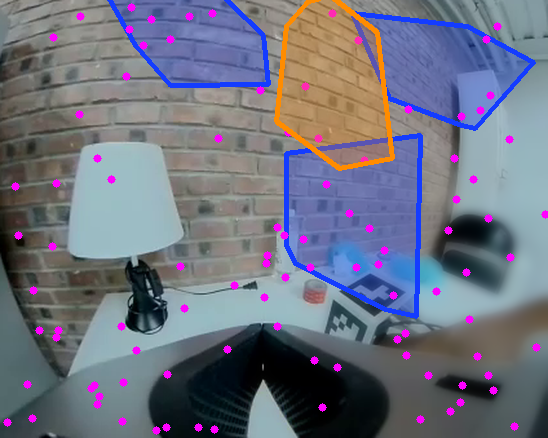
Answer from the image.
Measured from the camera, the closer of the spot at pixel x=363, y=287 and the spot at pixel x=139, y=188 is the spot at pixel x=363, y=287.
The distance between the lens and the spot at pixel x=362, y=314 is 16.5 centimetres.
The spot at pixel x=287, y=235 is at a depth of 54.6 centimetres.
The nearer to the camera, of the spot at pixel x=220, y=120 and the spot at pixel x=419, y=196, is the spot at pixel x=220, y=120.
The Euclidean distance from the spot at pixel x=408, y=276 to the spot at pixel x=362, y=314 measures 61.0 centimetres.
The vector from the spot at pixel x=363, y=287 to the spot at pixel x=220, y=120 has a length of 47.8 centimetres.
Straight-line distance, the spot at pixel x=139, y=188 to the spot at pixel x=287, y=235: 38.7 centimetres.
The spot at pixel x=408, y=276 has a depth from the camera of 61.3 centimetres.
